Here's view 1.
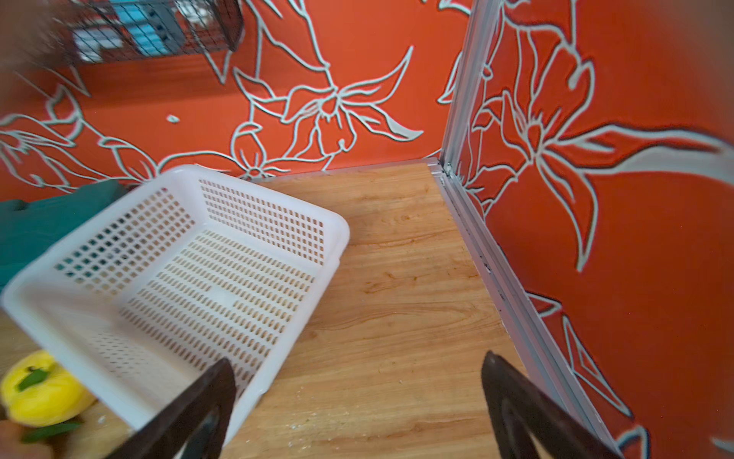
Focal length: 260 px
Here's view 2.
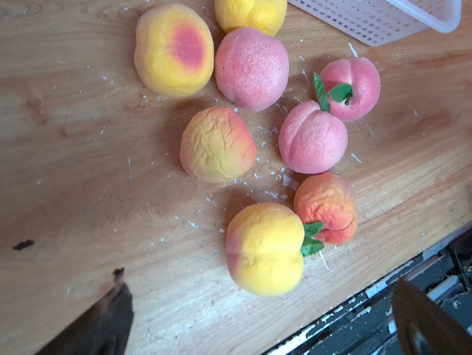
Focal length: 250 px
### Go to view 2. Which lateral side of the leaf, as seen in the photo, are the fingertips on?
Left

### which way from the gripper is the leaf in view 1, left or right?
Left

